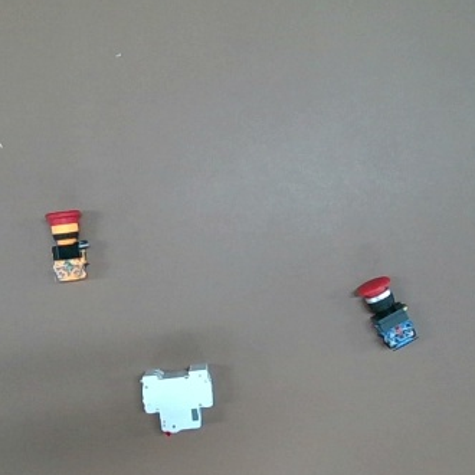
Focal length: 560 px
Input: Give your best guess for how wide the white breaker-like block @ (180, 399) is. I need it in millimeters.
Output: The white breaker-like block @ (180, 399) is approximately 77 millimeters in width.
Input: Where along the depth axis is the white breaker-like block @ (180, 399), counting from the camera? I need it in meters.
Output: Seen from the camera, the white breaker-like block @ (180, 399) lies at a depth of 0.626 meters.
